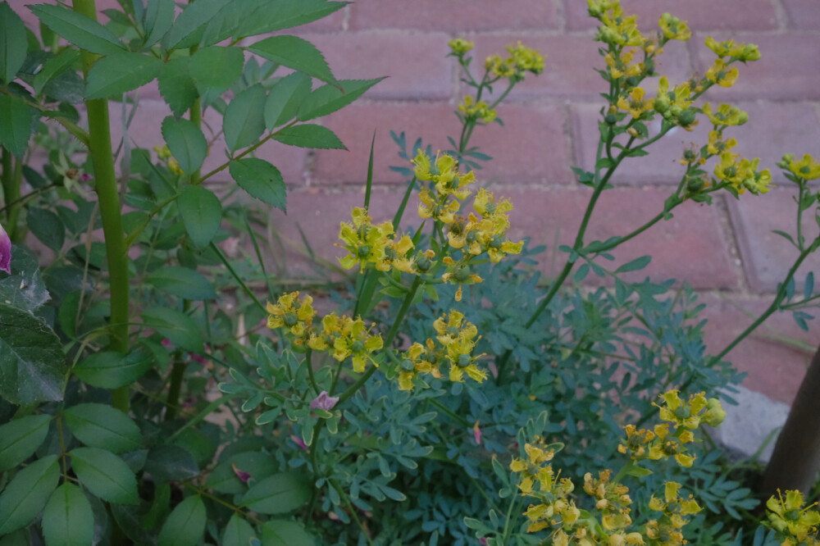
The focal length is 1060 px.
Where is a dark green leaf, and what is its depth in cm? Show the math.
Location: (295, 56)
Edge pixels: (257, 42), (338, 82)
Size in pixels = sqrt((338 - 257)^2 + (82 - 42)^2) = 90 px
Physical size: about 3.6 cm
Depth = focal length * physical size / size in pixels = 1060 * 3.6 / 90 = 42.4 cm
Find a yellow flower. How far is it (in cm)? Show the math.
Location: (364, 241)
Edge pixels: (362, 208), (363, 271)
Size in pixels = sqrt((363 - 362)^2 + (271 - 208)^2) = 63 px
Physical size: about 2.6 cm
Depth = focal length * physical size / size in pixels = 1060 * 2.6 / 63 = 43.7 cm
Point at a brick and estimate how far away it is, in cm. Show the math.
Location: (621, 216)
Edge pixels: (495, 190), (728, 254)
Size in pixels = sqrt((728 - 495)^2 + (254 - 190)^2) = 242 px
Physical size: about 21.3 cm
Depth = focal length * physical size / size in pixels = 1060 * 21.3 / 242 = 93.3 cm
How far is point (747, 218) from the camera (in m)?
0.952
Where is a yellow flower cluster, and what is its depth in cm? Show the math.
Location: (330, 331)
Edge pixels: (267, 305), (377, 364)
Size in pixels = sqrt((377 - 267)^2 + (364 - 305)^2) = 125 px
Physical size: about 5.3 cm
Depth = focal length * physical size / size in pixels = 1060 * 5.3 / 125 = 44.9 cm
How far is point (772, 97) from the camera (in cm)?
106.6
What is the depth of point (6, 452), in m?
0.464
